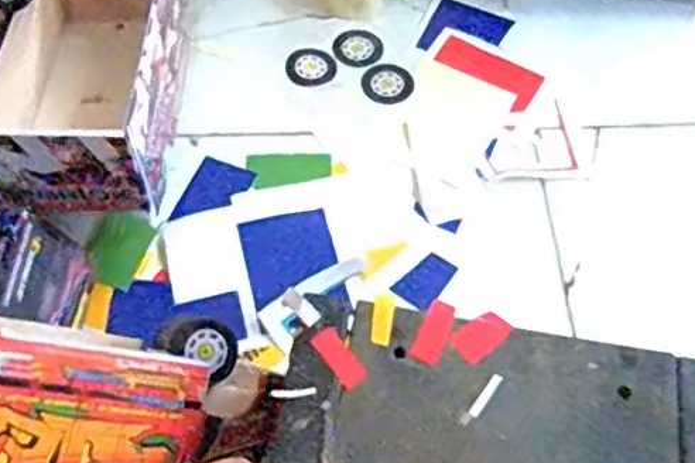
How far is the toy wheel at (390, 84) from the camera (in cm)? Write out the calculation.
Endpoints: (360, 84), (414, 84)
Real size ~ 6.0 cm
Size in pixels = 414 - 360 = 54 px
Focal length ~ 790 px
Depth = focal length * real size / size in pixels = 790 * 6.0 / 54 = 87.8 cm
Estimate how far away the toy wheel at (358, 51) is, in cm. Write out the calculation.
Endpoints: (332, 49), (383, 49)
Real size ~ 6.0 cm
Size in pixels = 383 - 332 = 51 px
Depth = focal length * real size / size in pixels = 790 * 6.0 / 51 = 92.9 cm
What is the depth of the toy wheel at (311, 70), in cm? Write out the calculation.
Endpoints: (284, 68), (337, 68)
Real size ~ 6.0 cm
Size in pixels = 337 - 284 = 53 px
Depth = focal length * real size / size in pixels = 790 * 6.0 / 53 = 89.4 cm
